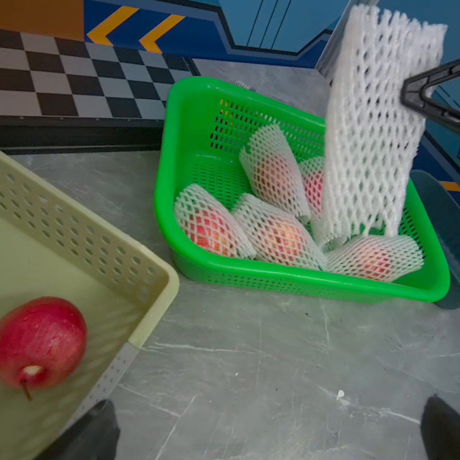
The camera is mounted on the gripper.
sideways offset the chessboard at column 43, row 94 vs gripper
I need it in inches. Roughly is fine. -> Left: 10 in.
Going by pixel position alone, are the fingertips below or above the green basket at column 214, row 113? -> Below.
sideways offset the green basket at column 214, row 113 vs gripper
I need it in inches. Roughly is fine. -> Left: 3 in.
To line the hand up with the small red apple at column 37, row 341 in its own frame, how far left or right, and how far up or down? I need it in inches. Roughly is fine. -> Left: 6 in, down: 3 in.
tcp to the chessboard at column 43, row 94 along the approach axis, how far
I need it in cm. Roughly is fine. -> 32 cm.
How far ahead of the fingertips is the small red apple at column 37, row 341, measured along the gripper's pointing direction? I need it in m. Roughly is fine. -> 0.10 m.
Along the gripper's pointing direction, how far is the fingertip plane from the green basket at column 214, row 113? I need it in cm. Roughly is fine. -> 39 cm.
